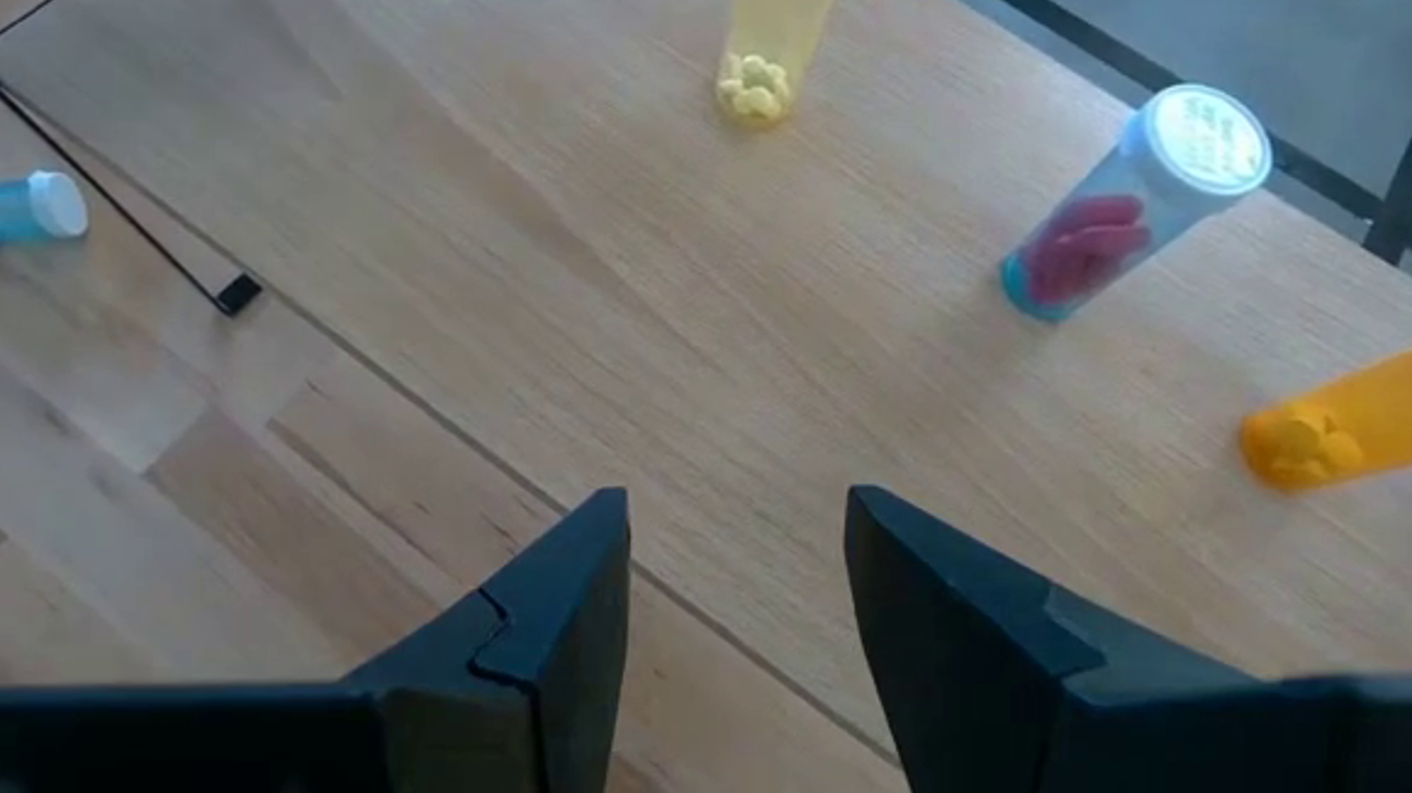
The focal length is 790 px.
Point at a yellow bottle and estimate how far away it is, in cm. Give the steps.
Position in the image: (763, 42)
Opposite edges: (731, 10), (817, 44)
Size in the image = √((817 − 731)² + (44 − 10)²) = 92 px
Physical size ≈ 2.3 cm
Depth = focal length × physical size / size in the image = 790 × 2.3 / 92 = 19.7 cm
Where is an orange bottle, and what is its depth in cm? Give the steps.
Position in the image: (1354, 419)
Opposite edges: (1332, 380), (1367, 474)
Size in the image = √((1367 − 1332)² + (474 − 380)²) = 100 px
Physical size ≈ 2.2 cm
Depth = focal length × physical size / size in the image = 790 × 2.2 / 100 = 17.4 cm
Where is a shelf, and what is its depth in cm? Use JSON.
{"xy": [609, 310], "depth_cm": 19.5}
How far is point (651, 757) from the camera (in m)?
0.296
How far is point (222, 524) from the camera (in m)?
0.307
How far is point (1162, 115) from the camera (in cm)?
15.3
